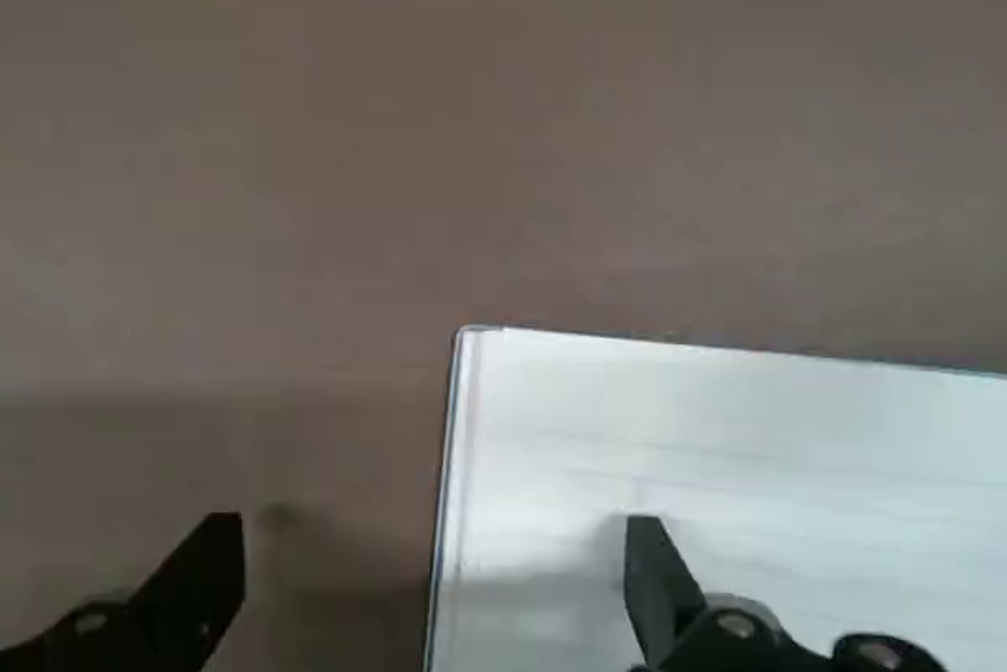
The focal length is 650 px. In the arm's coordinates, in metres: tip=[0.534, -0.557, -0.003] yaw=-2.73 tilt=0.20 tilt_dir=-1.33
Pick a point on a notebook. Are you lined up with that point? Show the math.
Notebook: at (826, 489)
Where the gripper would land: (438, 524)
Gap right in the picture ≈ 0.088 m
Gap up in the picture ≈ 0.010 m
Picture right, in the arm's axes = (cos(yaw), sin(yaw)) = (cos(-2.73), sin(-2.73)) = (-0.916, -0.400)
Picture up, in the arm's axes = (-sin(yaw), cos(yaw)) = (0.400, -0.916)
Move = gap right · picture right + gap up · picture up = 0.088 · (-0.916, -0.400) + 0.010 · (0.400, -0.916) = (-0.077, -0.044) m
Target = tip + move = (0.534, -0.557) + (-0.077, -0.044) = (0.457, -0.601) m
Distance to move = √((-0.077)² + (-0.044)²) = 0.089 m
Lined up (within 0.02 m)? 0.089 ≥ 0.02, so no
